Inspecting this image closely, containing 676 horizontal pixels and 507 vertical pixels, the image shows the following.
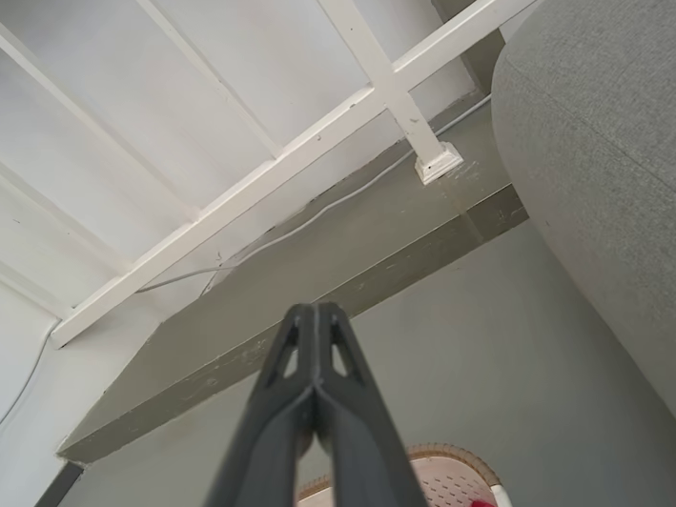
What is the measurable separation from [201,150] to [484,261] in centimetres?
63.3

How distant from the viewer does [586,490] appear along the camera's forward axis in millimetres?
438

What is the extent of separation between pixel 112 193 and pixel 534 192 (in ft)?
2.974

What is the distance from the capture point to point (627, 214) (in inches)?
10.24

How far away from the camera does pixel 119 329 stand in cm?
103.4

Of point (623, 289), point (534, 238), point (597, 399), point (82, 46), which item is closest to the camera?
point (623, 289)

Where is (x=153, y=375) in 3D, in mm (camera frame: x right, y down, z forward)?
(-382, 256, 931)

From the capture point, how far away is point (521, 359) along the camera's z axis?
56.6cm

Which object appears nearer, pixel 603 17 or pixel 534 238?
pixel 603 17

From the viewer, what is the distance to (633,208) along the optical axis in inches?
10.06

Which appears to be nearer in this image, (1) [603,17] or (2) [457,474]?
(1) [603,17]

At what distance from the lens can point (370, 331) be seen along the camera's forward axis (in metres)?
0.746

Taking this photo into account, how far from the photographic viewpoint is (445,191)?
0.752 m

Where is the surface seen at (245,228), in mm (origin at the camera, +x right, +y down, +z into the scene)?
(-215, -58, 1080)

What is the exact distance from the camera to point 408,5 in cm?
88.7

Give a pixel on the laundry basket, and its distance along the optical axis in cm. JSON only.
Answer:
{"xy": [451, 467], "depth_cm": 40.2}

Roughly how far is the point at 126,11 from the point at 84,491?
0.980 m

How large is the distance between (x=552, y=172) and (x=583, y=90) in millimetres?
56
